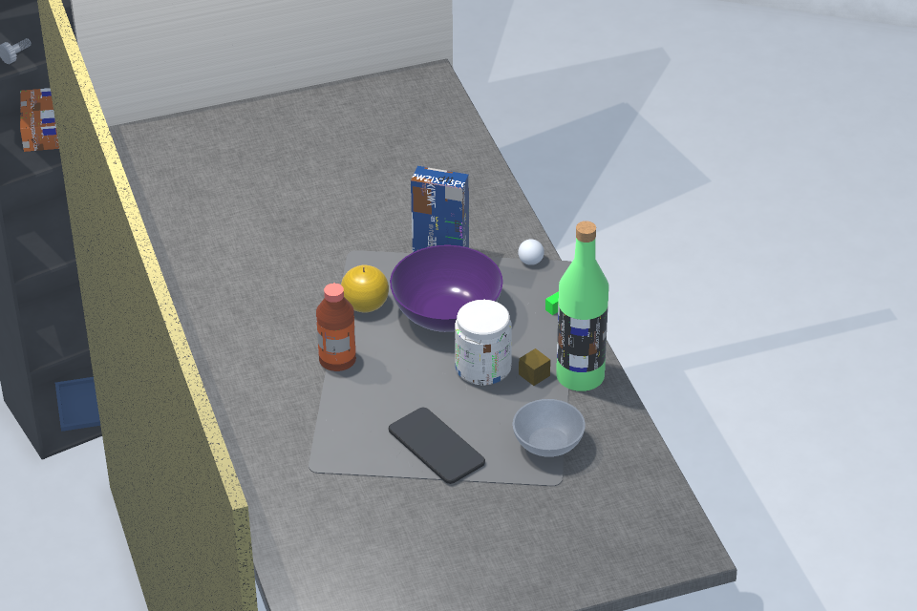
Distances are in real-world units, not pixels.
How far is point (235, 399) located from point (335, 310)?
0.212m

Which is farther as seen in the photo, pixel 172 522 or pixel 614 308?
pixel 614 308

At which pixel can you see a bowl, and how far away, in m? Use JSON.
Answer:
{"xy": [548, 427], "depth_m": 3.622}

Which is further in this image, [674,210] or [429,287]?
[674,210]

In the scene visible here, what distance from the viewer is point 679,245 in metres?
5.367

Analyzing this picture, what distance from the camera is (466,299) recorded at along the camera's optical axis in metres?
3.843

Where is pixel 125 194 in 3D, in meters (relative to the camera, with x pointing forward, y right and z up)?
(3.456, -0.487, 0.163)

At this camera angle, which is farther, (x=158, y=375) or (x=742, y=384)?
(x=742, y=384)

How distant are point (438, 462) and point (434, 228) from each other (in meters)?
0.460

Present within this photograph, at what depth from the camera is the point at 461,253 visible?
385.0cm

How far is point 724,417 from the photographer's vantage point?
4950 mm

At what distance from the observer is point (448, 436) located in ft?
11.820

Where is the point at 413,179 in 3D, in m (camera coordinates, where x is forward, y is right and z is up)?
(3.792, -0.073, 0.202)

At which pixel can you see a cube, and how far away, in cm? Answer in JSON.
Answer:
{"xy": [534, 367], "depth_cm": 367.9}

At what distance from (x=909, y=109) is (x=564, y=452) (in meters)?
2.489

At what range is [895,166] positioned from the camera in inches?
219.64

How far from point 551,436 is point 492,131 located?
2.175m

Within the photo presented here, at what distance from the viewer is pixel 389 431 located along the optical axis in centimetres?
362.0

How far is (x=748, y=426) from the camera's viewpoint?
4.930 meters
